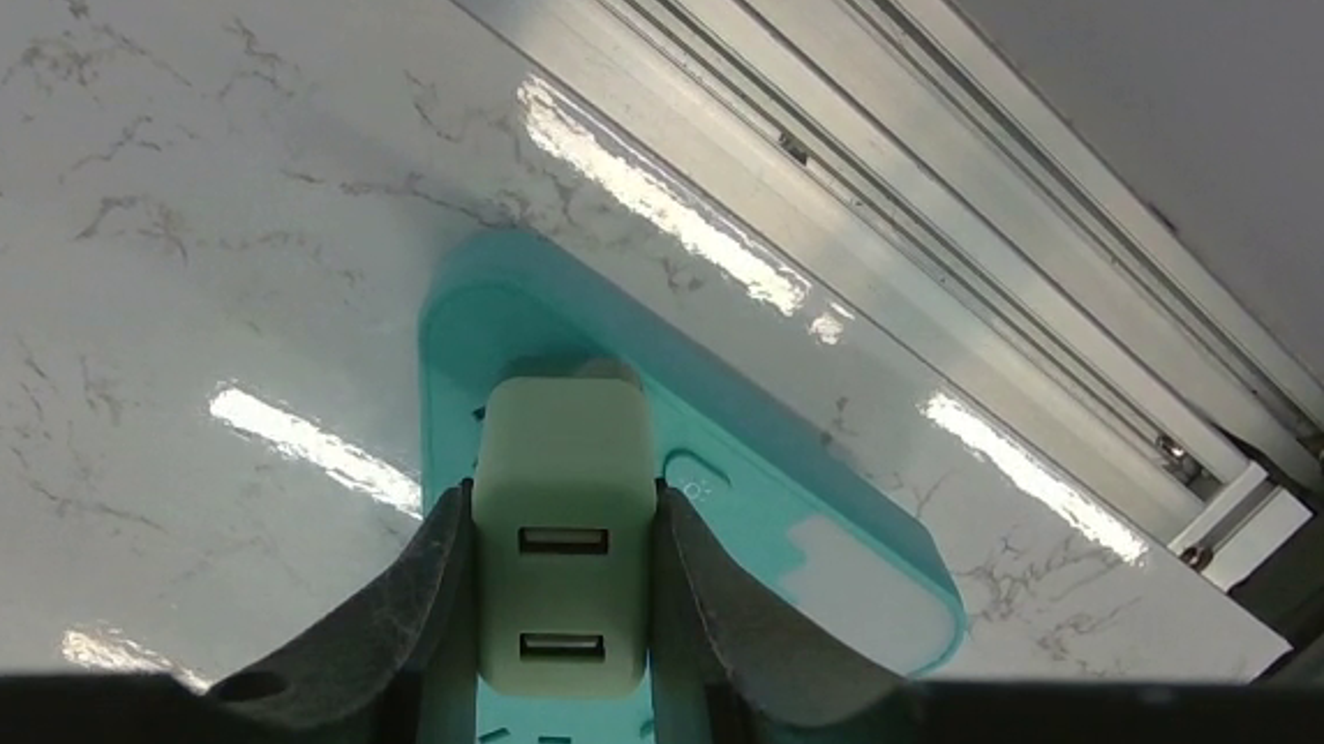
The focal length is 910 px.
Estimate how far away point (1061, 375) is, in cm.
25.7
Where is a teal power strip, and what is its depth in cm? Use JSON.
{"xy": [516, 310], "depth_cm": 18.0}
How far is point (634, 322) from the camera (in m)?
0.197
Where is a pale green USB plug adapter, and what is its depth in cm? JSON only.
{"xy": [567, 467], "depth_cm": 13.0}
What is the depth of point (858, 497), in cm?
23.1
